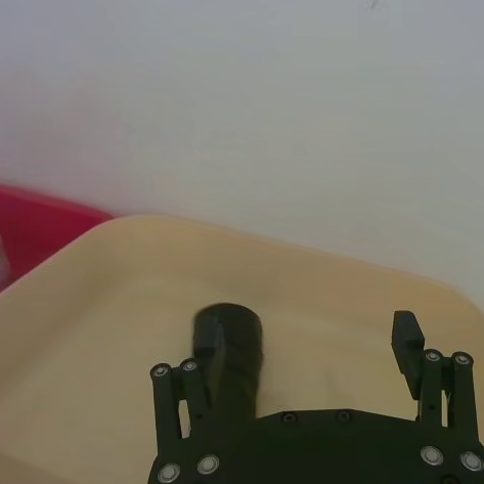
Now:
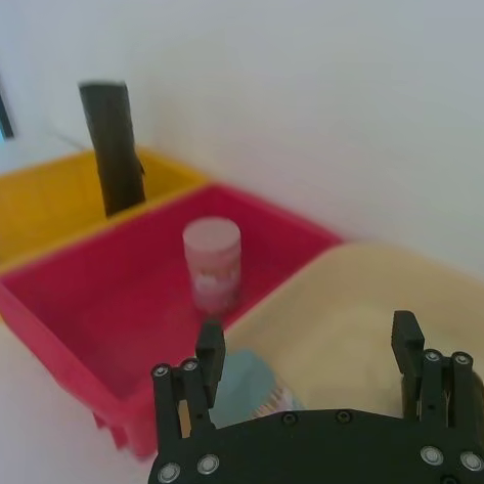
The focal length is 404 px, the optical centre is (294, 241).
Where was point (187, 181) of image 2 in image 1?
out of view
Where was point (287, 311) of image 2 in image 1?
[56, 291]
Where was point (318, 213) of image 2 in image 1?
[92, 197]
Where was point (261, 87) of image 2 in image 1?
[1, 74]
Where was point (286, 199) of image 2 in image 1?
[58, 187]
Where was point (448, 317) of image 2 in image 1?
[218, 269]
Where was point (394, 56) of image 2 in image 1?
[119, 39]
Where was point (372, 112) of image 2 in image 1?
[114, 92]
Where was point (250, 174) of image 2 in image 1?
[15, 167]
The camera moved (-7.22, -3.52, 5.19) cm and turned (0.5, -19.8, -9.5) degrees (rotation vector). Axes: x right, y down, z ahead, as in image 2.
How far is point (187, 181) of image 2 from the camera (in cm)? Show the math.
In image 1: out of view, so can't triangulate
Estimated depth ≈ 46.8 cm
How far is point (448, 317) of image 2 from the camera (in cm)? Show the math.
In image 1: (218, 269)
Lens distortion: small
With the camera's turn undone = (218, 269) rotated by (-0.5, 19.8, 9.5) degrees = (355, 271)
Disparity in x = 355 - 448 = -93 px
Pixels from centre = 355 - 294 = 61 px
Depth = (focal length · move right - pixels from centre · move ahead) / disparity = (404 · (-7.22) - 61 · 5.19) / (-93) = (-2916.88 - 316.59) / (-93) = -3233.47 / (-93) = 34.8 cm
